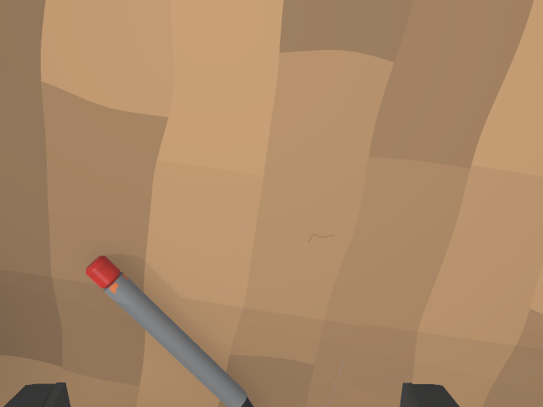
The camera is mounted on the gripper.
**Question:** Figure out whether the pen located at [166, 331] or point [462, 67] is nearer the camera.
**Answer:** point [462, 67]

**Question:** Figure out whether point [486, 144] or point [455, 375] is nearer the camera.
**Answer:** point [486, 144]

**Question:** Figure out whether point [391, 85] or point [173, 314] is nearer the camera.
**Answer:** point [391, 85]

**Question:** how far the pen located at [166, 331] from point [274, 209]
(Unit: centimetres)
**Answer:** 5.5 cm

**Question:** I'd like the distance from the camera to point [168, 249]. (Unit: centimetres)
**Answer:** 15.6 cm

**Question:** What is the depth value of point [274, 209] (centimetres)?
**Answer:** 14.9 cm

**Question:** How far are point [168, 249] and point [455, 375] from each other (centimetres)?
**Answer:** 10.9 cm

